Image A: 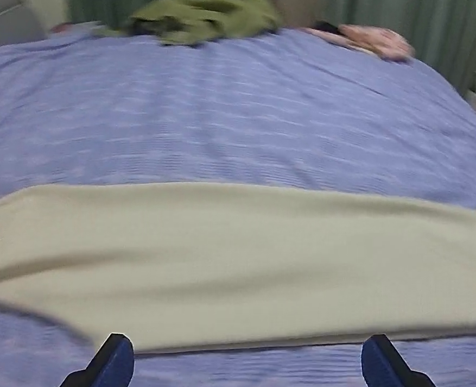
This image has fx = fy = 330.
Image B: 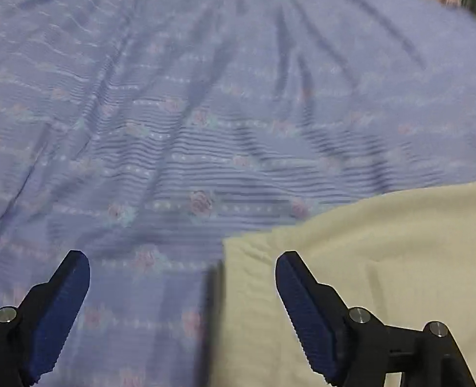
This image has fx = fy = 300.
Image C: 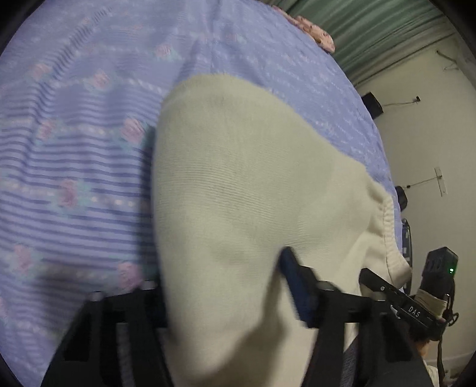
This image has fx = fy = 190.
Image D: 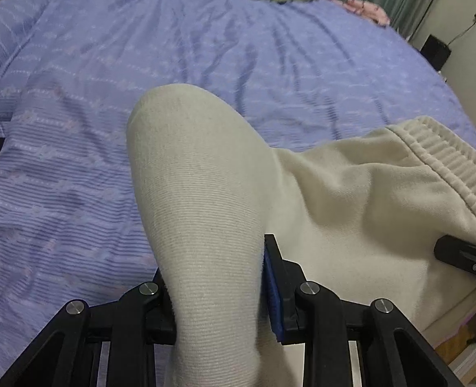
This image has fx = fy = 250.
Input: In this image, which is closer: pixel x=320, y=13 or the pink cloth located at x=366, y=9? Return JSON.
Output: {"value": "pixel x=320, y=13"}
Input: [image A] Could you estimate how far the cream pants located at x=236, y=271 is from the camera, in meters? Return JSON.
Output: {"value_m": 0.399}
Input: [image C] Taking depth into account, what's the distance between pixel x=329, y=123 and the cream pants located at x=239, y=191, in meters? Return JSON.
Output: {"value_m": 0.267}
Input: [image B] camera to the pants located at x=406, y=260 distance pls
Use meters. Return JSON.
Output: {"value_m": 0.224}
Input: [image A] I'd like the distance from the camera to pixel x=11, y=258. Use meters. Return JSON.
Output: {"value_m": 0.387}
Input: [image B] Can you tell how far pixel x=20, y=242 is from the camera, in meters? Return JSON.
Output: {"value_m": 0.230}
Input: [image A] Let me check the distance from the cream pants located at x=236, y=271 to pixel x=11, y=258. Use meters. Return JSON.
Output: {"value_m": 0.320}
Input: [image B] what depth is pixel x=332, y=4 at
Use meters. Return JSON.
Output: {"value_m": 0.568}
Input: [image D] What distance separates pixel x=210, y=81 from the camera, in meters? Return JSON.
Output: {"value_m": 0.511}
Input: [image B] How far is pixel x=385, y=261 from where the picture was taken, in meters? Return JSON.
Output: {"value_m": 0.225}
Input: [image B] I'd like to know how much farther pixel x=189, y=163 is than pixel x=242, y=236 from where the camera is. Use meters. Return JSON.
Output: {"value_m": 0.067}
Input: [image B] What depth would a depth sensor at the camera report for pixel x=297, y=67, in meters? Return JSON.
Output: {"value_m": 0.381}
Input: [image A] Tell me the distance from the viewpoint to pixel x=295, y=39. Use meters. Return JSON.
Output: {"value_m": 1.203}
